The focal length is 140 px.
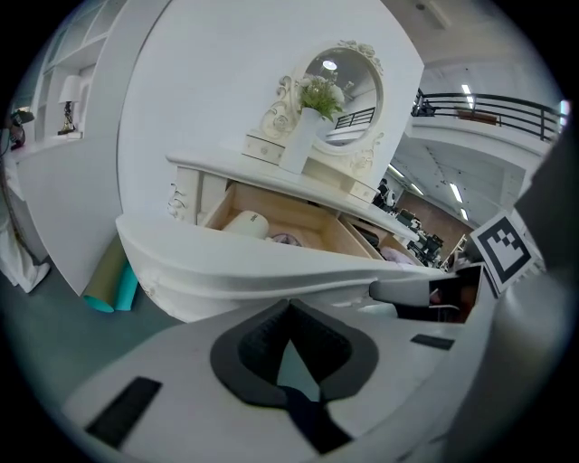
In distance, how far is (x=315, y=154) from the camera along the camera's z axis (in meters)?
0.62

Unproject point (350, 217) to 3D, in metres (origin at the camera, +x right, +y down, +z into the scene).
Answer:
(0.207, -0.037, 0.428)

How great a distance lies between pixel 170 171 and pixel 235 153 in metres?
0.30

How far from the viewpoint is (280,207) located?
39.8 centimetres

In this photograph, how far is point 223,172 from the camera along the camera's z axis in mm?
251

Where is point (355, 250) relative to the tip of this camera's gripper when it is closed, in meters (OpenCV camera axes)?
(0.144, -0.003, 0.174)

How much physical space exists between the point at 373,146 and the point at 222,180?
0.80m

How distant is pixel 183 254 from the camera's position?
0.10m

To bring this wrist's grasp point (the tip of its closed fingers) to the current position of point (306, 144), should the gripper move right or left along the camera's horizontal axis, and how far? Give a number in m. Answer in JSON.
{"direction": "right", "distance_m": 0.055}

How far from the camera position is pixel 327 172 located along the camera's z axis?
0.61m

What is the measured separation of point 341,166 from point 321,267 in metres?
0.71

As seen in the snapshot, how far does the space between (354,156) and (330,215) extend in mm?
486

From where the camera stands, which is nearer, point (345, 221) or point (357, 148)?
point (345, 221)

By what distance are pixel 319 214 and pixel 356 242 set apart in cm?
17.0

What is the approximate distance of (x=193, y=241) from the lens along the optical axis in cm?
10.6

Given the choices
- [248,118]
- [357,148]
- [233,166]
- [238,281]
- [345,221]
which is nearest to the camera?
[238,281]

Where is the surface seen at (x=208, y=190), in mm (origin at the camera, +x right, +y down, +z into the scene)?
(-203, -98, 311)

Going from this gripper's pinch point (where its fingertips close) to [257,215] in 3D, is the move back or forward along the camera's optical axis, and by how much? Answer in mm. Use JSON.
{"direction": "forward", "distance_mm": 130}

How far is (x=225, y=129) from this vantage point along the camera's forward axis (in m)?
0.51

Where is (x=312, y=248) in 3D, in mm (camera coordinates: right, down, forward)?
(64, 52, 352)

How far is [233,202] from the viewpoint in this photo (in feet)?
1.17

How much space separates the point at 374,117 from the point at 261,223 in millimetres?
869

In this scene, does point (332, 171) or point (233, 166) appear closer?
point (233, 166)

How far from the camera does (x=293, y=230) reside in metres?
0.40

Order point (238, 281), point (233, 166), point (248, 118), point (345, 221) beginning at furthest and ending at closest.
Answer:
1. point (248, 118)
2. point (345, 221)
3. point (233, 166)
4. point (238, 281)

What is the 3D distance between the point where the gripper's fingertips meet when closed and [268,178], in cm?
23.1

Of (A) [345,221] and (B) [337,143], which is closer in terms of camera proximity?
(A) [345,221]
